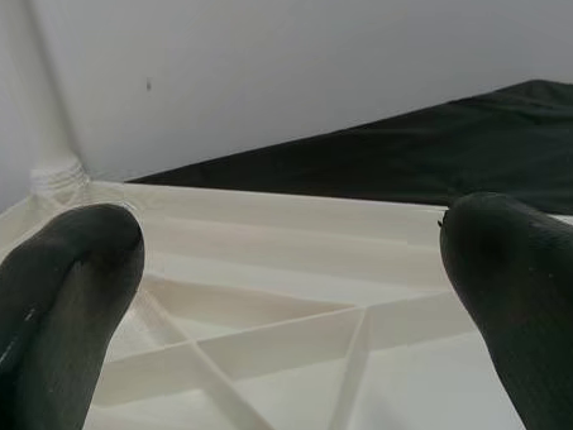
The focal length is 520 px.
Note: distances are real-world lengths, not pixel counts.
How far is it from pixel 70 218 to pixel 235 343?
214 millimetres

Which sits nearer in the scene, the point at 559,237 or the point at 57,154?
the point at 559,237

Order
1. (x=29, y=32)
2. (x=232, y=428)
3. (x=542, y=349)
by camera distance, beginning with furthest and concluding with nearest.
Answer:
(x=29, y=32), (x=232, y=428), (x=542, y=349)

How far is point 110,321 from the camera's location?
88 millimetres

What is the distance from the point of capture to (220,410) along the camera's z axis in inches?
9.86

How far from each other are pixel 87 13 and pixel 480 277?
0.503 meters

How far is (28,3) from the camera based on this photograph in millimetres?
456

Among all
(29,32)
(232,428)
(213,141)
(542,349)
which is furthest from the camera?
(213,141)

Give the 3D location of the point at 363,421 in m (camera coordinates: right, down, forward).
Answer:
(0.036, 0.097, 0.250)

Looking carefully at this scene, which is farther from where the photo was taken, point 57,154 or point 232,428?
point 57,154

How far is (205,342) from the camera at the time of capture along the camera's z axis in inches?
10.75

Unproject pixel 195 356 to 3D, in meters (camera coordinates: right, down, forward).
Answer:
(-0.048, 0.073, 0.269)

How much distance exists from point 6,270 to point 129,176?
52.7cm

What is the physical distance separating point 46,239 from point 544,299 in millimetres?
72

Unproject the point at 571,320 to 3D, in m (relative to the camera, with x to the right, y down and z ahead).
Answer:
(0.037, 0.014, 0.070)

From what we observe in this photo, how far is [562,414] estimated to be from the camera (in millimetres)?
73

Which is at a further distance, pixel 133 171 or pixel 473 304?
pixel 133 171

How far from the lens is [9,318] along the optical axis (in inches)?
2.35

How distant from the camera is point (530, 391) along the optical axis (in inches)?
3.16

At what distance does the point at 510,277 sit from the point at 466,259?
14 millimetres

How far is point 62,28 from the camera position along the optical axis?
48.2cm

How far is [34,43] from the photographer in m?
0.470
